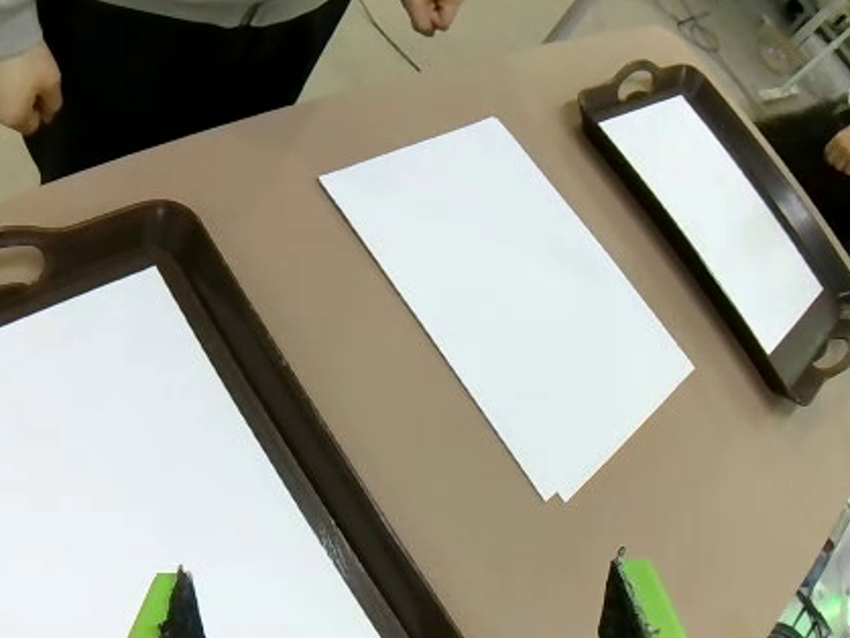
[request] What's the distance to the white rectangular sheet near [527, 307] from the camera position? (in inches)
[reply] 22.7 inches from the camera.
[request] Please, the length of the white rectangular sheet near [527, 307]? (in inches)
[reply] I'd put the white rectangular sheet near [527, 307] at 11.8 inches.
